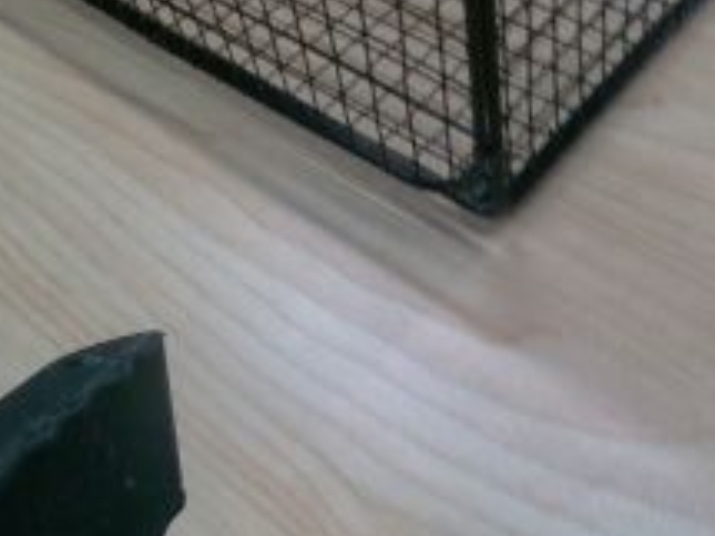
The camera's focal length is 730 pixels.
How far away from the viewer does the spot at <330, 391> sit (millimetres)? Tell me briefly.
About 197 millimeters.
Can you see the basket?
yes
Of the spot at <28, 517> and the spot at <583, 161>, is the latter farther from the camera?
yes
